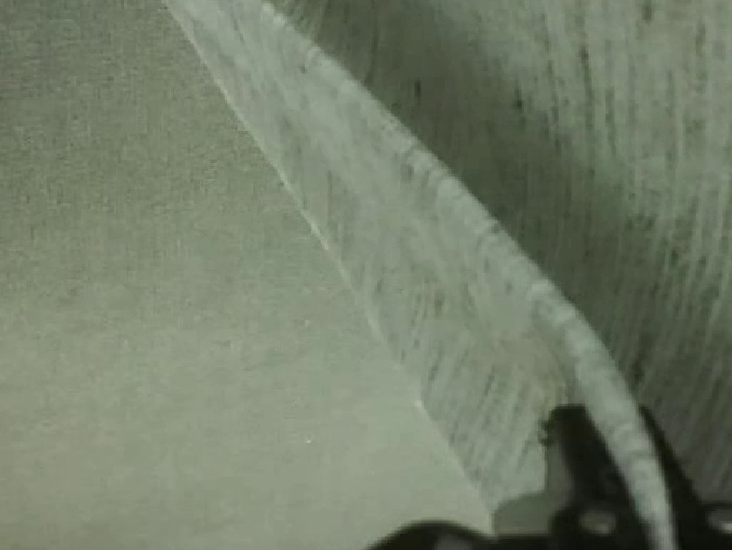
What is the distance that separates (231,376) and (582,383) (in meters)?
2.196

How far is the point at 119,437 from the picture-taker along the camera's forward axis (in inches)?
90.93

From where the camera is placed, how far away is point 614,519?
12.6 cm

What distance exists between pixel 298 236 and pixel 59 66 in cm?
61.0

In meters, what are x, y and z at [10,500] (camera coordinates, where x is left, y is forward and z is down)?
(0.780, 2.305, 0.498)

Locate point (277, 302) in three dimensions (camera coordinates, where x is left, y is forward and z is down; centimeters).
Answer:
(18.6, 222.3, 5.9)

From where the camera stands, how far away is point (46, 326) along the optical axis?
202.2 cm

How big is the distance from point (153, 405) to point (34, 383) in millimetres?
275

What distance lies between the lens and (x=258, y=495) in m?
2.658

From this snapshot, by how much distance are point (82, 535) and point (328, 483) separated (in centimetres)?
64.2

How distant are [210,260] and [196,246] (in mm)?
53

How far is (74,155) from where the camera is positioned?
5.905ft

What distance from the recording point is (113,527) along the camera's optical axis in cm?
251.2

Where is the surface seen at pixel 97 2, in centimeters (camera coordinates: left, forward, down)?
(40.8, 164.5, -41.4)

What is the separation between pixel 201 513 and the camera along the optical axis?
8.592 ft

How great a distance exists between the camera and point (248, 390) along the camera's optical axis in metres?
2.374

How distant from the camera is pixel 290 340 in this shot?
91.37 inches
